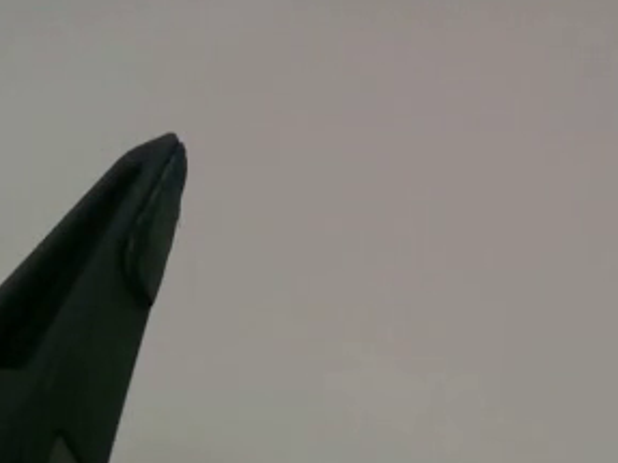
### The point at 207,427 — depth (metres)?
The point at 207,427 sits about 0.336 m away.

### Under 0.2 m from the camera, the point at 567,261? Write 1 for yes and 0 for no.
0

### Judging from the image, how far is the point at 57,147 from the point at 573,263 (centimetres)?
About 34.3 cm, straight-line.

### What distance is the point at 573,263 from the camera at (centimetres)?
Roughly 37.4 cm.

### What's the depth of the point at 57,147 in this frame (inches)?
19.5 in from the camera.

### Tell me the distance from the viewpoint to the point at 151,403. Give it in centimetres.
Somewhere near 34.7 cm.

